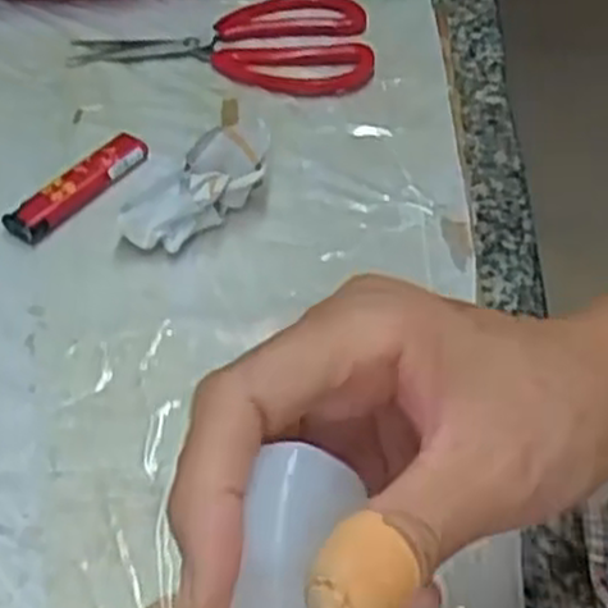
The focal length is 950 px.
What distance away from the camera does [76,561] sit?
0.328 metres

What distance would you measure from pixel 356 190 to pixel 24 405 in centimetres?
17.7

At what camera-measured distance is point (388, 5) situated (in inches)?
22.67

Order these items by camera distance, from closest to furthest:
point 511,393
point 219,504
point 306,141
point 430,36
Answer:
1. point 219,504
2. point 511,393
3. point 306,141
4. point 430,36

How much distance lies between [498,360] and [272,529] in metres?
0.066

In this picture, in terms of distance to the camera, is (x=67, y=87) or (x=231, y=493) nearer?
(x=231, y=493)

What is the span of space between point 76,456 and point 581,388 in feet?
0.651

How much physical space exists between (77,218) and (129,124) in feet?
0.250

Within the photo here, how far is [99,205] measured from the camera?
1.439 ft

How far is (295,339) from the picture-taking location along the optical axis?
8.34 inches

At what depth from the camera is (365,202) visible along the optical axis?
0.441m

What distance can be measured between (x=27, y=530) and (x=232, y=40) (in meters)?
0.304

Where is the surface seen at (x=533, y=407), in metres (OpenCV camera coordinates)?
(0.053, 0.024, 0.222)

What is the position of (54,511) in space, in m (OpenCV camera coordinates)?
(-0.086, 0.071, 0.341)

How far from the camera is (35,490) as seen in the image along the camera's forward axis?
13.62 inches

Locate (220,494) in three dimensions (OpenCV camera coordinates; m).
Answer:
(-0.017, 0.038, 0.197)

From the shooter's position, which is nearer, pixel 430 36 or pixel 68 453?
pixel 68 453

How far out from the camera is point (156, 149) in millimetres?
474

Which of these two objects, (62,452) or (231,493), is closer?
(231,493)

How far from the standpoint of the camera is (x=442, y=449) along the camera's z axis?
21.3 centimetres

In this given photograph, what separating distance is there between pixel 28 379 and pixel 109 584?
0.094 meters

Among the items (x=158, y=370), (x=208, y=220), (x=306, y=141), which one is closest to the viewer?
(x=158, y=370)

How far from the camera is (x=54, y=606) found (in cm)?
31.8
